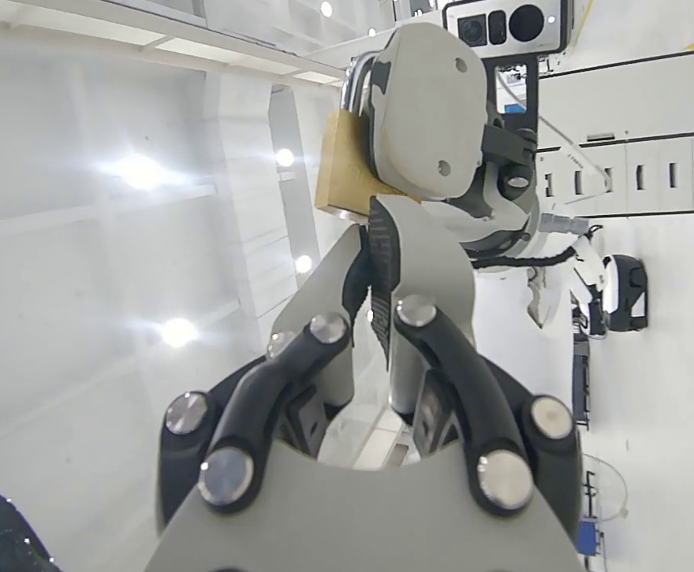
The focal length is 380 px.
Of the spot at pixel [268, 227] and the spot at pixel [42, 235], the one in front from the camera's view is the spot at pixel [42, 235].
In camera coordinates, the spot at pixel [50, 473] has a depth of 2.36 m.
Seen from the camera, the spot at pixel [631, 285] lies at a depth of 2.74 m.
The distance from the camera to the spot at pixel [24, 311] is 2.18 m.
Straight-line distance, the spot at pixel [631, 285] to the spot at pixel [24, 311]: 4.07 m.
Comparing the spot at pixel [646, 295] with the spot at pixel [20, 50], the nearer to the camera is the spot at pixel [20, 50].
